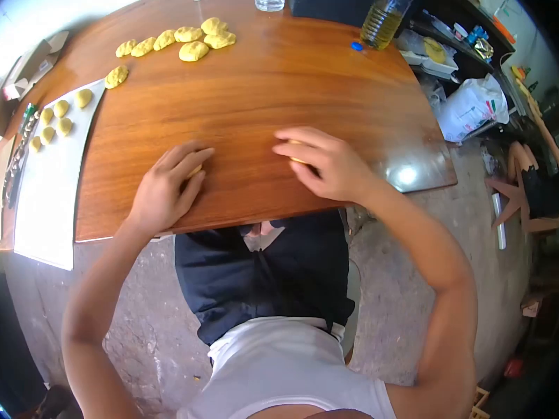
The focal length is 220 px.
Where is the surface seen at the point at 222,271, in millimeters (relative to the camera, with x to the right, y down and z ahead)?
(-127, 140, 457)

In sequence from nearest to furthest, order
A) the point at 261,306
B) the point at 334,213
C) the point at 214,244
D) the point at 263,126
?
the point at 263,126 → the point at 261,306 → the point at 214,244 → the point at 334,213

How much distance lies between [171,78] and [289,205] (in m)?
0.336

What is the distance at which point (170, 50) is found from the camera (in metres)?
0.343

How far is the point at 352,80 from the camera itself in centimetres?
36.5

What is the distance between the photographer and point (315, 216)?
526mm

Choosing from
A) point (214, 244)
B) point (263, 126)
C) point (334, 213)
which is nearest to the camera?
point (263, 126)

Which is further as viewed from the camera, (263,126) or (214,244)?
(214,244)

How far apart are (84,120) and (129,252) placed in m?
0.332

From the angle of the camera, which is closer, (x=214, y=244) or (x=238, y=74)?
(x=238, y=74)

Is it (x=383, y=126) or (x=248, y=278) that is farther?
(x=248, y=278)

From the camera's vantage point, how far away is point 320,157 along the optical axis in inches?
10.94

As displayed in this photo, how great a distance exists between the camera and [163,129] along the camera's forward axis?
311 millimetres

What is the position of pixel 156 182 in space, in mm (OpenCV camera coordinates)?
(-161, -36, 248)

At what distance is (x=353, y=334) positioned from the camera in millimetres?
589

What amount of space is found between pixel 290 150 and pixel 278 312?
13.20 inches

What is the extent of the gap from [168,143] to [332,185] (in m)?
0.268

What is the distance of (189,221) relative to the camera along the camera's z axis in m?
0.305

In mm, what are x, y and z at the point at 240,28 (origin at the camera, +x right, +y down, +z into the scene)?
(-82, -435, 375)

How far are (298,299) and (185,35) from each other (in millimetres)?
657

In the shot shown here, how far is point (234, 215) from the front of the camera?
311 millimetres

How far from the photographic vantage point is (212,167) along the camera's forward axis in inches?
12.38

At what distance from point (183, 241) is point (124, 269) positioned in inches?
8.69
